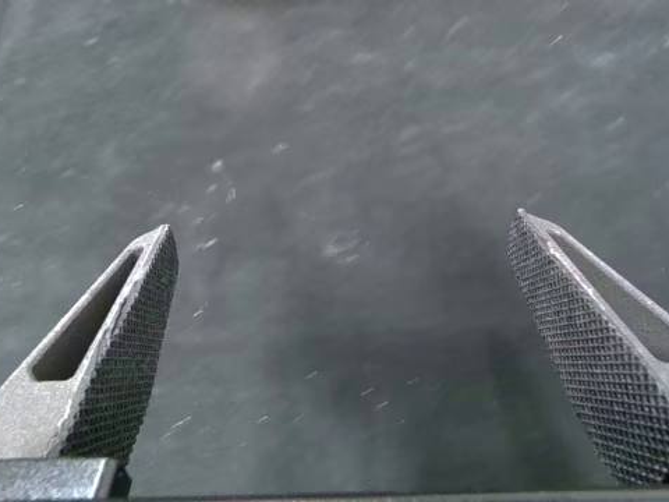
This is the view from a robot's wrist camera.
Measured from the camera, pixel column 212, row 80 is 31 centimeters away.
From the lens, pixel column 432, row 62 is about 31 centimeters away.
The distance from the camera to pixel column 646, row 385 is 8 centimeters.
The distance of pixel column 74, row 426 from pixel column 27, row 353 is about 19 centimeters.
